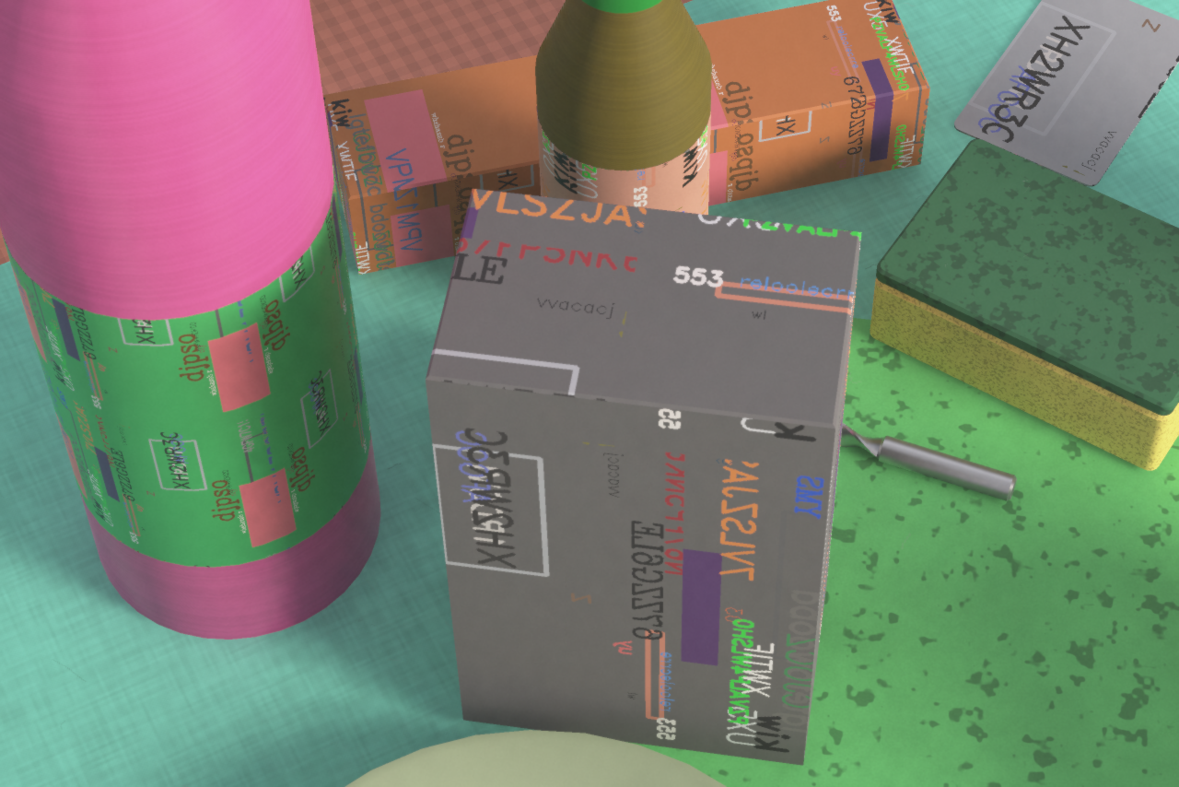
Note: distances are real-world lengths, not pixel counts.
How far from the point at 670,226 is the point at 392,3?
1.42 m

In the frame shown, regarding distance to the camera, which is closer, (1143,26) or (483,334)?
(483,334)

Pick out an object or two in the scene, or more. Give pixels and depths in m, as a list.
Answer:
- box (640, 468): 0.666 m

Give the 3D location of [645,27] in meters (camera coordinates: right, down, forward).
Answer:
(0.016, -0.102, 0.750)

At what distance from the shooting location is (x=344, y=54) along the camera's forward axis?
2.03 metres

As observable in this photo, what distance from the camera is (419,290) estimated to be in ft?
2.90

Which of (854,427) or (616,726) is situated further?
(854,427)

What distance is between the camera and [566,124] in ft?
2.54

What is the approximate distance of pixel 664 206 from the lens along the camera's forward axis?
797mm

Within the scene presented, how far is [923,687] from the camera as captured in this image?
0.79 meters

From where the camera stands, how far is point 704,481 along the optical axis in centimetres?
66.6

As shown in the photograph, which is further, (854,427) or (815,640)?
(854,427)

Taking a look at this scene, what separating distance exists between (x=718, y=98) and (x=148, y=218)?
0.28m

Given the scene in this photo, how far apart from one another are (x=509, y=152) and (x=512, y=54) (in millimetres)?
1171

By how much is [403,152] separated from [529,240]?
201mm

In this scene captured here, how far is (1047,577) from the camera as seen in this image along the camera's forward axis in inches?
31.89

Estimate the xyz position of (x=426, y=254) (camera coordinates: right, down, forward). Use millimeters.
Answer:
(-54, -46, 887)

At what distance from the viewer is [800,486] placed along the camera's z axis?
661 mm
